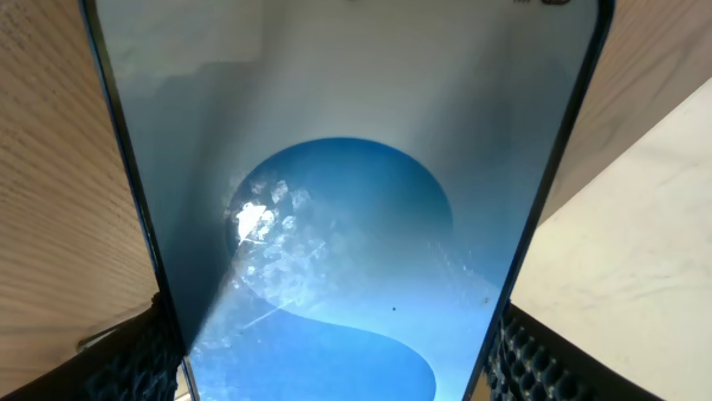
**What tool-frame translation puts the tip on the phone at [345, 212]?**
Right 0.3 cm, up 3.5 cm and back 0.5 cm

